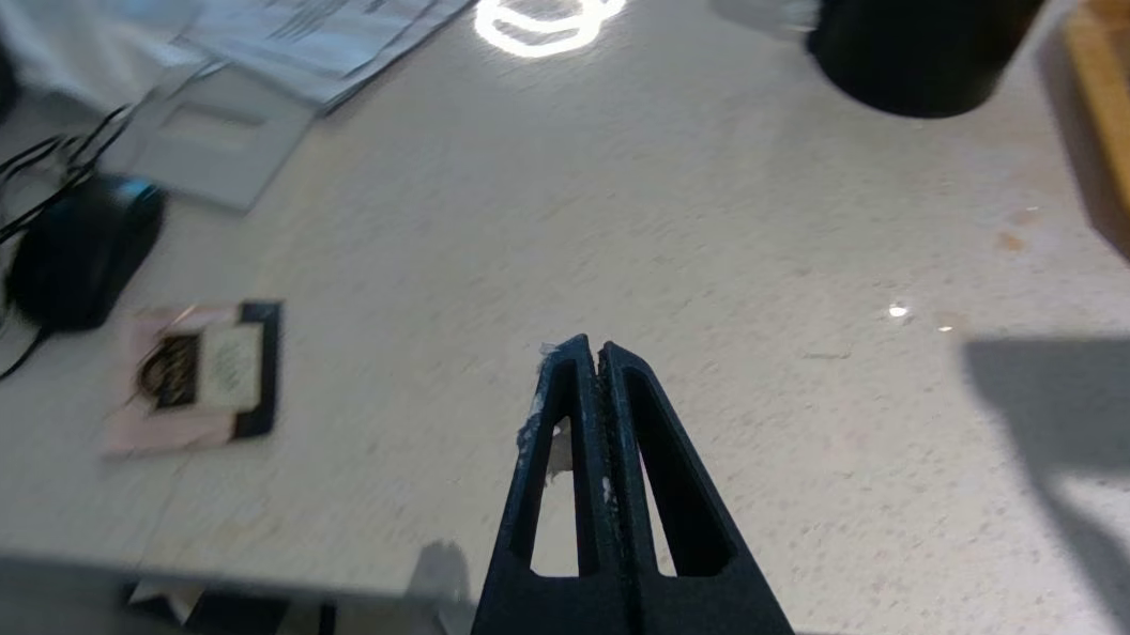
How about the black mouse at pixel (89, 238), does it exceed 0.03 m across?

yes

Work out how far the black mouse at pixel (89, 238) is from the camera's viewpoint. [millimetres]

It's about 397 mm away.

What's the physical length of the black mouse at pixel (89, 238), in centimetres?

It's about 10.4 cm long.

